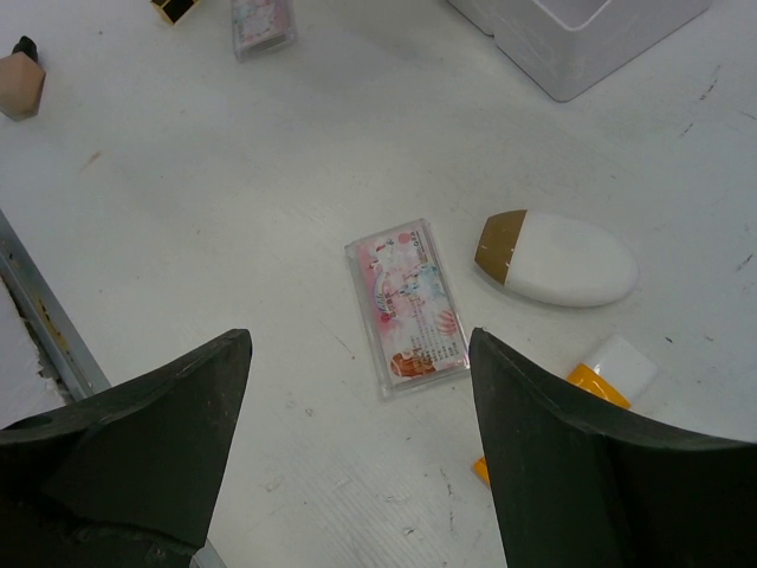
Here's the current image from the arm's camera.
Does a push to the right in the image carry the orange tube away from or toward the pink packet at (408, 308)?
Away from
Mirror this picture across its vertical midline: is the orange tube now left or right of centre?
Left
